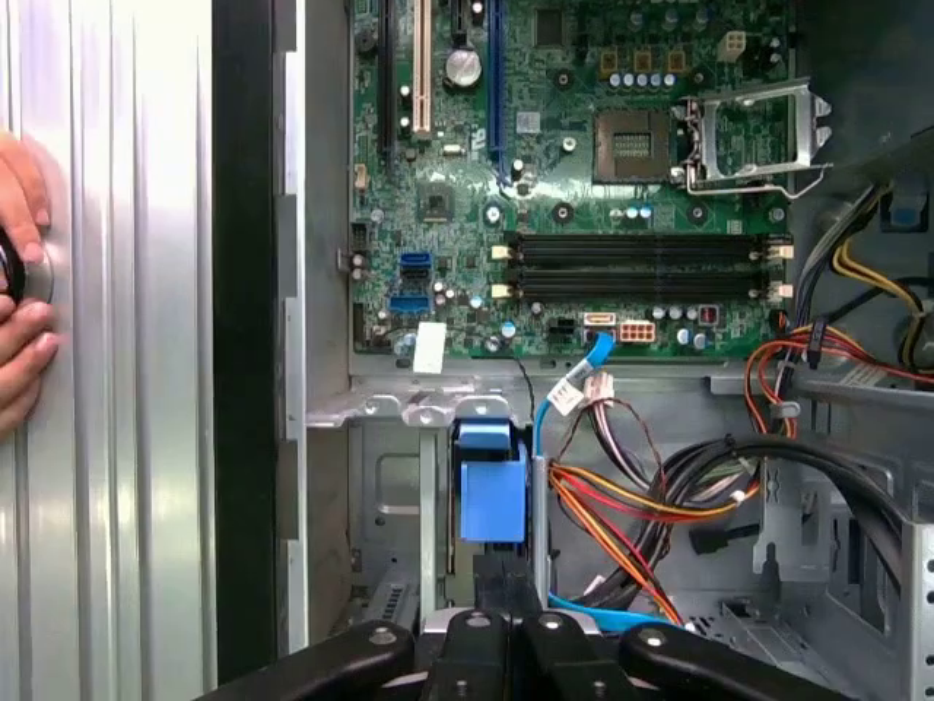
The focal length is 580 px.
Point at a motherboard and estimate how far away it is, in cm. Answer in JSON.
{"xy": [559, 189], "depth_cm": 32.4}
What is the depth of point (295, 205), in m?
0.18
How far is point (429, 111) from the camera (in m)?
0.32
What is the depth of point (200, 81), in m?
0.35
